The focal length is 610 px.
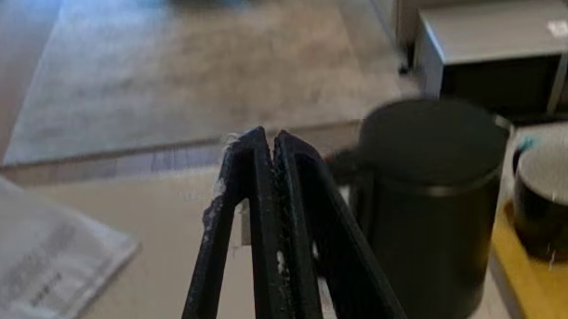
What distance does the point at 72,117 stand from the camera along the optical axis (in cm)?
220.9

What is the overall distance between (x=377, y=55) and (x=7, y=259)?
1.90 m

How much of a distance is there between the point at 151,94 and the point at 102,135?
27.7 cm

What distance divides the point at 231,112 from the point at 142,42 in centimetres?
69.5

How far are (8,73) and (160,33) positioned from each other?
0.68m

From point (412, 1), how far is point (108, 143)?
1.15 metres

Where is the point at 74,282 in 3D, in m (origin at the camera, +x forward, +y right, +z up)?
(0.645, -0.235, -0.136)

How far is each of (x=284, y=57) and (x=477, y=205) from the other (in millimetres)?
1965

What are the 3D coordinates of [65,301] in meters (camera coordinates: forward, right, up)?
(0.625, -0.238, -0.153)

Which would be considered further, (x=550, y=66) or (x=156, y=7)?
(x=156, y=7)

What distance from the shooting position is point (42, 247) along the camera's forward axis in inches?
27.05

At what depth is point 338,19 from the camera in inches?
102.88

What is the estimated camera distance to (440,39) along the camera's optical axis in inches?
76.76

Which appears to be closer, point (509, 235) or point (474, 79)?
point (509, 235)

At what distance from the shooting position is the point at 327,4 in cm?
272.6

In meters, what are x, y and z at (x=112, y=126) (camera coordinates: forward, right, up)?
(2.147, -0.637, 0.126)

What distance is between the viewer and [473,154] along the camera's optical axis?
499mm

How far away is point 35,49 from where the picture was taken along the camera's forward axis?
2.64 meters

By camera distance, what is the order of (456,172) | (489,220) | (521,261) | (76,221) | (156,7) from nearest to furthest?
(456,172) < (489,220) < (521,261) < (76,221) < (156,7)

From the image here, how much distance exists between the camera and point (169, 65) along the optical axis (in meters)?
2.44

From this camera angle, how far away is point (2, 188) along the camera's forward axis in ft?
2.46

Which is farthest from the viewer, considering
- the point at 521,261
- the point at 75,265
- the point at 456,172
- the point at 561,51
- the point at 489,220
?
the point at 561,51

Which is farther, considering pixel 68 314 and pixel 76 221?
pixel 76 221
